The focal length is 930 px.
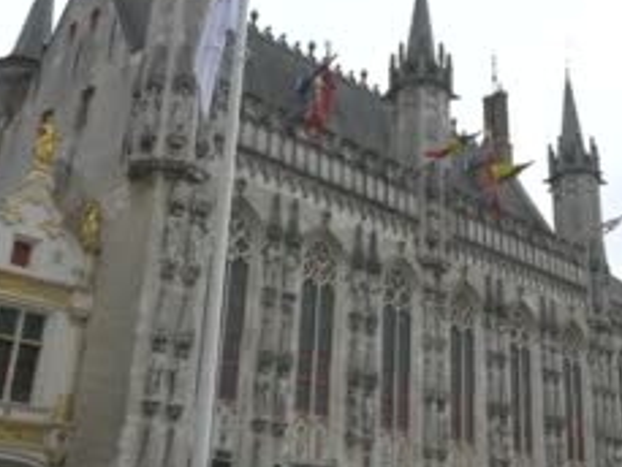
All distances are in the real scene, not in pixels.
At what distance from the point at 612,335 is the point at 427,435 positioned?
13314mm

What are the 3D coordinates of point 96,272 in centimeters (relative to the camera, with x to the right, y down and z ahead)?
(-607, 112, 2828)

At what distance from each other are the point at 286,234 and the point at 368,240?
3623 mm

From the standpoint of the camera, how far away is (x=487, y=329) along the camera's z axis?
118 feet

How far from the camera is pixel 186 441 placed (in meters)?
25.9

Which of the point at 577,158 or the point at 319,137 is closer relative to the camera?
the point at 319,137

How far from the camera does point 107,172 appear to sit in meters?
29.7

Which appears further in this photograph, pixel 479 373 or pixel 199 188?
pixel 479 373

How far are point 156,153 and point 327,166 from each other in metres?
7.06

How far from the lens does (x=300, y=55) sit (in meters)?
39.2

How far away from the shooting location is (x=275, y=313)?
29355 mm

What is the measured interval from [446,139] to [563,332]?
9804 millimetres

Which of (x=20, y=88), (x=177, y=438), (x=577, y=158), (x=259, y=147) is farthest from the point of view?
(x=577, y=158)

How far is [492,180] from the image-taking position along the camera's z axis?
121ft

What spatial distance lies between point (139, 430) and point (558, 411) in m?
18.5

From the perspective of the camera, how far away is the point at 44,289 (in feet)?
89.1

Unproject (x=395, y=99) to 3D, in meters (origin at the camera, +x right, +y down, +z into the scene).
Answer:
(3.58, -5.65, 38.80)

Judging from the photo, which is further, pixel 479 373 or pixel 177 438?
pixel 479 373

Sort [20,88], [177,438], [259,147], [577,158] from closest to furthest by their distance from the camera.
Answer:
[177,438], [259,147], [20,88], [577,158]

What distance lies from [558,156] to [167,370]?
86.6 ft

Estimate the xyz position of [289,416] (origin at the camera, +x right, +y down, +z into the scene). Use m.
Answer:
(-0.57, 5.53, 28.73)

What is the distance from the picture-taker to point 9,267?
26.6 meters

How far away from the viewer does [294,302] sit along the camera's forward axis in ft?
98.5
